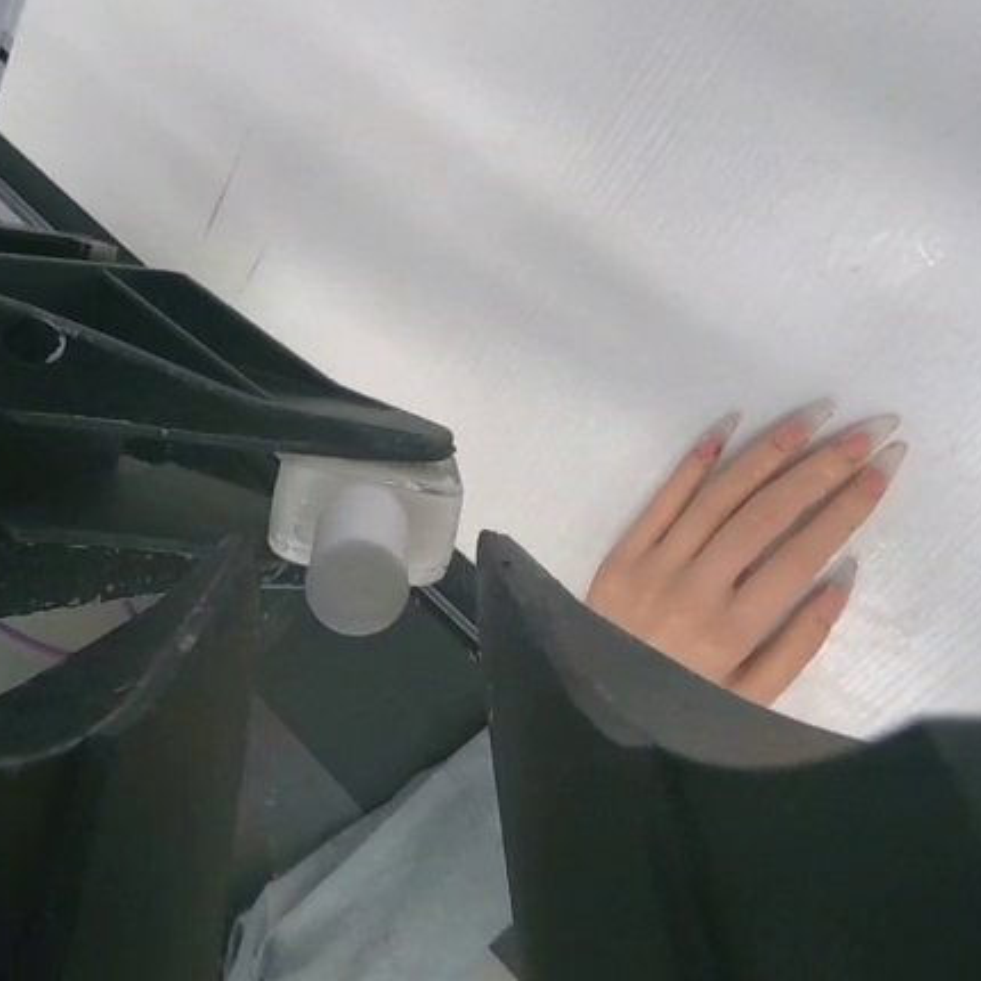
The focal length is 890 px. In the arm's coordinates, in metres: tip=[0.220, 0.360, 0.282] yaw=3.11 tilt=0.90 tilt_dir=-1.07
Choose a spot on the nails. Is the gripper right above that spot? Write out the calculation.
Nails: at (854, 446)
Spot straight below the gripper: (368, 549)
Gap right in the image: about 0.051 m
Gap up in the image: about -0.010 m, ignoring height (the point only appears above the landing spot because of the viewpoint)
Image right, in the arm's axes = (cos(yaw), sin(yaw)) = (cos(3.11), sin(3.11)) = (-1.000, 0.032)
Image up, in the arm's axes = (-sin(yaw), cos(yaw)) = (-0.032, -1.000)
Move = gap right * image right + gap up * image up = 0.051 * (-1.000, 0.032) + (-0.010) * (-0.032, -1.000) = (-0.051, 0.012) m
Goal = tip + move = (0.220, 0.360) + (-0.051, 0.012) = (0.169, 0.372) m
Length of the move = sqrt((-0.051)^2 + 0.012^2) = 0.052 m
Lined up (within 0.02 m)? 0.052 >= 0.02, so no
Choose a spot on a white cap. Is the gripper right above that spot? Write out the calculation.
White cap: at (357, 585)
Spot straight below the gripper: (368, 549)
Gap right in the image: about 0.006 m
Gap up in the image: about -0.002 m
Image right, in the arm's axes = (cos(yaw), sin(yaw)) = (cos(3.11), sin(3.11)) = (-1.000, 0.032)
Image up, in the arm's axes = (-sin(yaw), cos(yaw)) = (-0.032, -1.000)
Move = gap right * image right + gap up * image up = 0.006 * (-1.000, 0.032) + (-0.002) * (-0.032, -1.000) = (-0.006, 0.002) m
Goal = tip + move = (0.220, 0.360) + (-0.006, 0.002) = (0.214, 0.362) m
Length of the move = sqrt((-0.006)^2 + 0.002^2) = 0.006 m
Lined up (within 0.02 m)? 0.006 < 0.02, so yes
